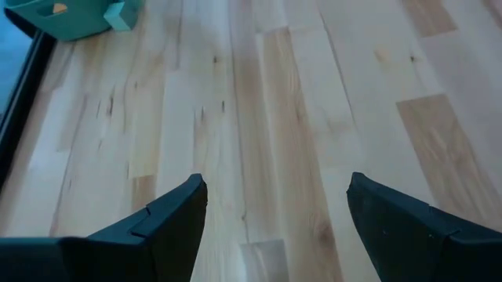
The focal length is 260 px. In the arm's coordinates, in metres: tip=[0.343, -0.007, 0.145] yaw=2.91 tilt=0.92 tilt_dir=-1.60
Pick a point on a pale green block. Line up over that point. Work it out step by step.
Pale green block: pixel (121, 15)
Where the gripper would land: (305, 242)
Offset right in the image ≈ -0.241 m
Offset up in the image ≈ 0.336 m
Image right, in the arm's axes = (cos(yaw), sin(yaw)) = (cos(2.91), sin(2.91)) = (-0.973, 0.230)
Image up, in the arm's axes = (-sin(yaw), cos(yaw)) = (-0.230, -0.973)
Move = offset right × image right + offset up × image up = -0.241 × (-0.973, 0.230) + 0.336 × (-0.230, -0.973) = (0.157, -0.382) m
Goal = tip + move = (0.343, -0.007) + (0.157, -0.382) = (0.500, -0.389) m
Distance to move = √(0.157² + (-0.382)²) = 0.413 m
Lined up before the move (within 0.02 m)? 0.413 ≥ 0.02, so no
